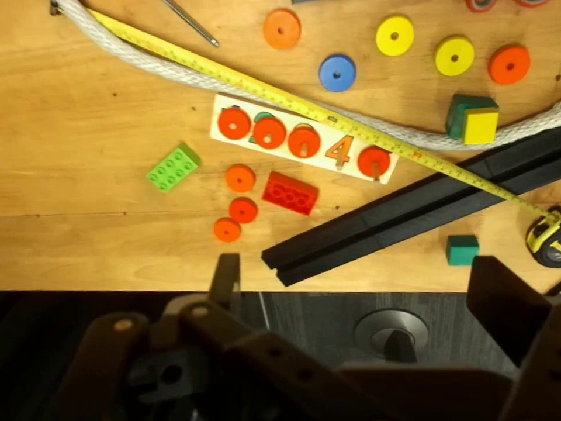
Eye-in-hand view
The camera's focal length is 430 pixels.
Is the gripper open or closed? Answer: The gripper is open.
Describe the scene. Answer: A wooden tabletop holds colourful discs, toy bricks, blocks and a number board with pegs. A yellow tape measure, a pale rope and long black strips lie across it. Dark gripper parts show along the bottom, with a dark floor beyond the table edge.
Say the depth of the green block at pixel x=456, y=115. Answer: about 44.2 cm
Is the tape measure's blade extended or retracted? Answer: The blade is extended across the table.
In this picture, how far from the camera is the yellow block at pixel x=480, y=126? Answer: about 43.0 cm
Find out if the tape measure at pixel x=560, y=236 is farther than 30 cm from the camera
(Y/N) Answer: Y
